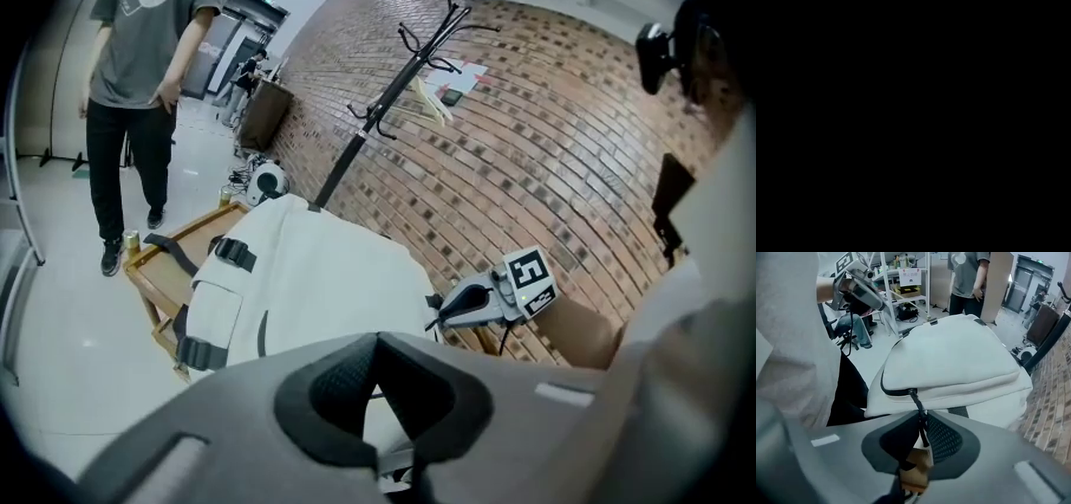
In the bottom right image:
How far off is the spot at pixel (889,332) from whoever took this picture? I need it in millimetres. 1592 mm.
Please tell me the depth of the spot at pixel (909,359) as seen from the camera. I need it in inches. 8 in.
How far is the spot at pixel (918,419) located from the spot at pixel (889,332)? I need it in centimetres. 180 cm.
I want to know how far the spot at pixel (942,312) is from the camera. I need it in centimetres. 198 cm.
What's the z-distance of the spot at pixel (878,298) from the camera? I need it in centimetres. 16 cm.
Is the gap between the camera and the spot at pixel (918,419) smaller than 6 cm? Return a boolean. False
